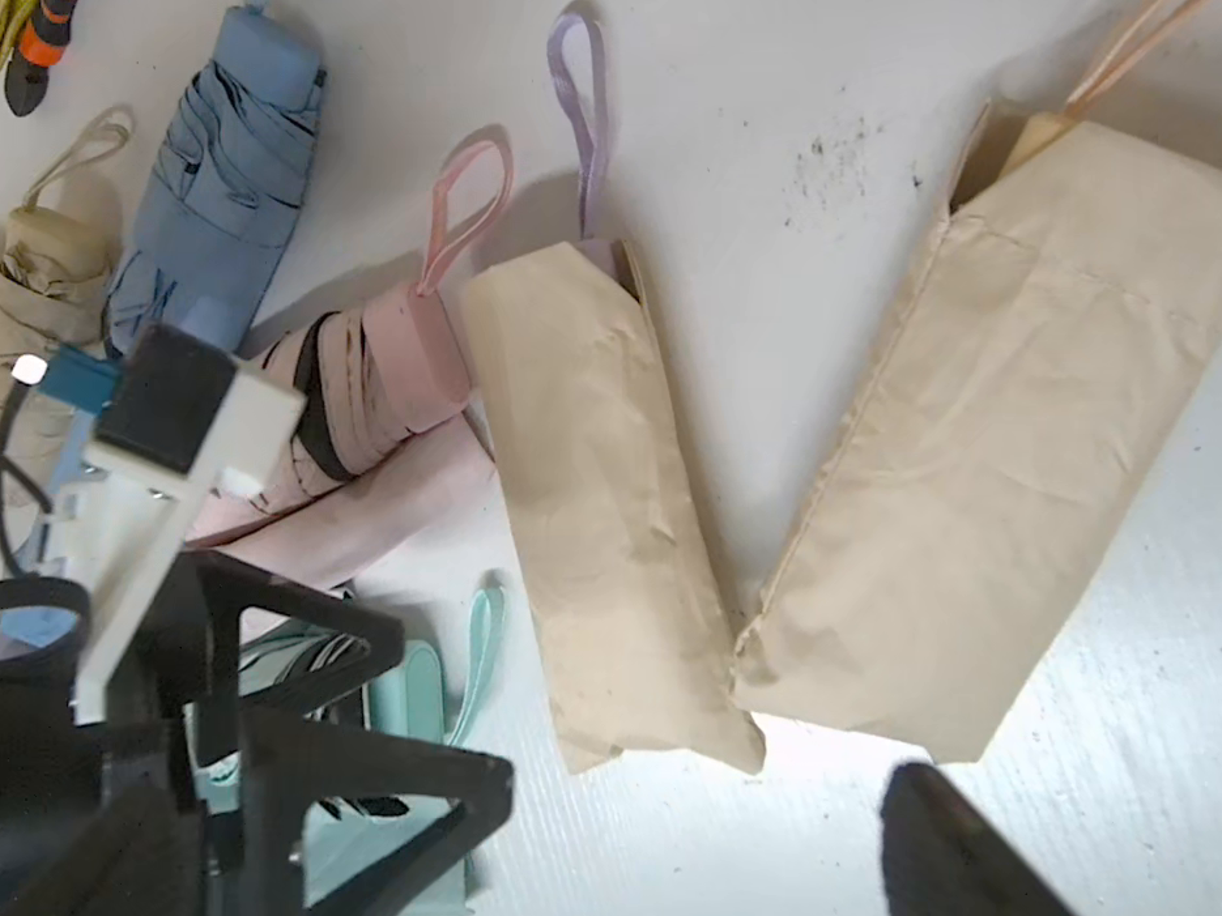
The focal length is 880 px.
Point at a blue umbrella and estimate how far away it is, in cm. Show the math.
Pixel: (222, 197)
Opposite edges: (190, 82), (316, 130)
Apparent size = √((316 - 190)² + (130 - 82)²) = 135 px
Actual size ≈ 6.2 cm
Distance = focal length · actual size / apparent size = 880 · 6.2 / 135 = 40.4 cm
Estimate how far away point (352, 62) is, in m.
0.369
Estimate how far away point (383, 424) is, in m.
0.351
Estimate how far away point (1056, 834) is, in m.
0.256
